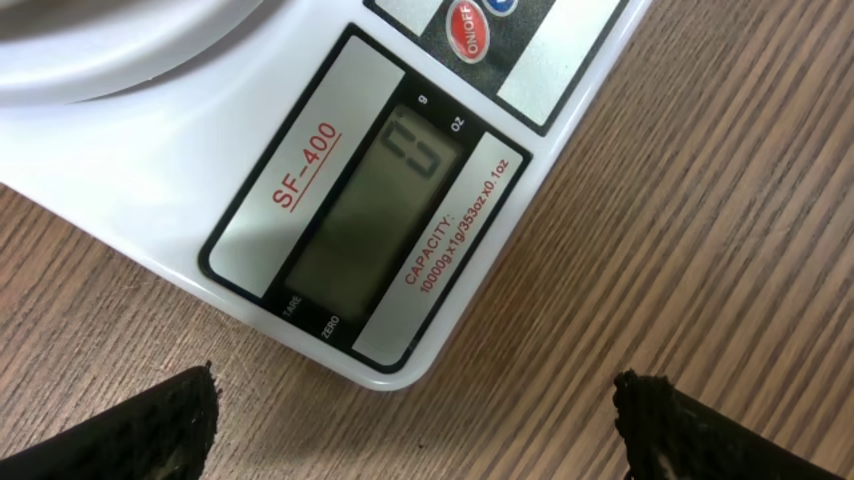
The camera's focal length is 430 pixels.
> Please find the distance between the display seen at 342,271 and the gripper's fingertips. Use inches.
About 1.4 inches
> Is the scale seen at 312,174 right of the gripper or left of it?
Left
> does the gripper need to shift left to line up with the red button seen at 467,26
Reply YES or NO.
NO
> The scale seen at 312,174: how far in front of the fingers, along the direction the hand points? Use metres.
About 0.028 metres
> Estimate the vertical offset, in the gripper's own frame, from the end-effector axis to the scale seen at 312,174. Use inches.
Up 1.6 inches
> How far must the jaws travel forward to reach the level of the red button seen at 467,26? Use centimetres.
About 4.9 centimetres
